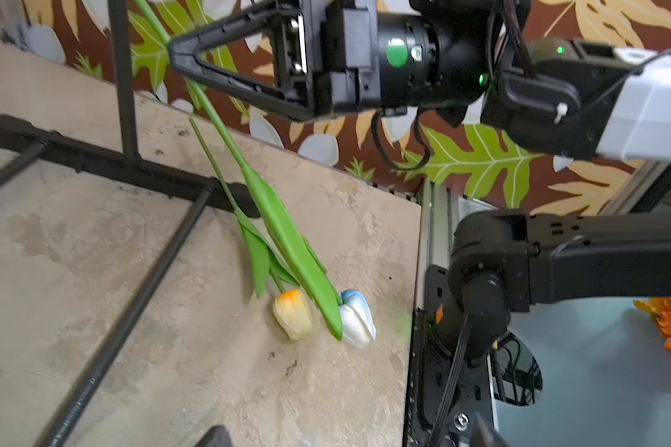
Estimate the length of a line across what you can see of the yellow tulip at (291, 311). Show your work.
Real size ≈ 4.5 cm
Opposite edges: (286, 291), (300, 339)
Size in the image = √((300 - 286)² + (339 - 291)²) = 50 px
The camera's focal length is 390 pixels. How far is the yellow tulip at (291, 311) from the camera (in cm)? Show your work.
Distance from the camera = focal length × real size / size in the image = 390 × 4.5 / 50 = 35.1 cm
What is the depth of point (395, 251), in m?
0.513
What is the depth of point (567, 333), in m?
0.489
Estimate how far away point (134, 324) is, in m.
0.330
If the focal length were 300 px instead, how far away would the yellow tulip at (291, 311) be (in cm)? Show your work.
Distance from the camera = focal length × real size / size in the image = 300 × 4.5 / 50 = 27.0 cm
